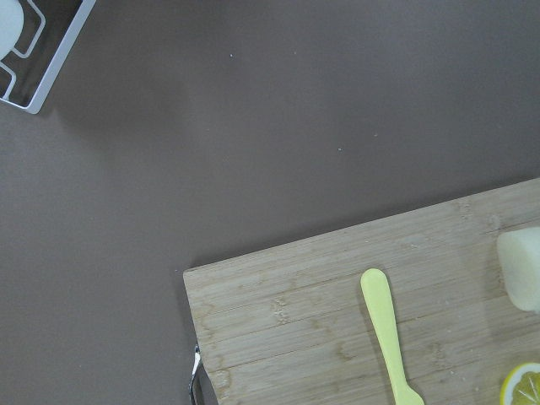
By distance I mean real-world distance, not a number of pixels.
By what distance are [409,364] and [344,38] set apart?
0.965 feet

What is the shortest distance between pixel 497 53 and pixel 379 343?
0.288m

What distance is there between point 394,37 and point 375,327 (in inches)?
10.42

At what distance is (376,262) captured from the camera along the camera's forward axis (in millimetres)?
328

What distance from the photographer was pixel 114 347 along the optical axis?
0.334m

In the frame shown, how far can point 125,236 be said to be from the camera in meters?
0.347

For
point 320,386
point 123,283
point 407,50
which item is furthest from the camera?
point 407,50

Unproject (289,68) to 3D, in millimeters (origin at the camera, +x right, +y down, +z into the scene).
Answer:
(18, -127, 366)

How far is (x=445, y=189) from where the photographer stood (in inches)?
13.81

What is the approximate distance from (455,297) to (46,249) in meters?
0.352

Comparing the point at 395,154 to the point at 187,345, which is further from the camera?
the point at 395,154

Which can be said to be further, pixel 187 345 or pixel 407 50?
pixel 407 50

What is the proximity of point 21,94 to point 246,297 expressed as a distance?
0.899 feet

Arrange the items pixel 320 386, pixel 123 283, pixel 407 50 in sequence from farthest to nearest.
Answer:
pixel 407 50
pixel 123 283
pixel 320 386

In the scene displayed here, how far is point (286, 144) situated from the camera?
35.7cm

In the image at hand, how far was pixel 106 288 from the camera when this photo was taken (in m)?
0.341

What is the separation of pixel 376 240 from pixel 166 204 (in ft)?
0.609

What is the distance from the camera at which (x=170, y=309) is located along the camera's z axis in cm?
33.8

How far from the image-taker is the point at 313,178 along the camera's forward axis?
0.353 meters

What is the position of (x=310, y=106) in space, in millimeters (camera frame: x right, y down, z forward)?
(37, -90, 361)

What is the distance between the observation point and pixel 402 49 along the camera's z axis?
0.368m

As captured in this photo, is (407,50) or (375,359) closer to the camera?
(375,359)

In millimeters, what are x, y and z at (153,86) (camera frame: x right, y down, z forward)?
(-108, -110, 365)
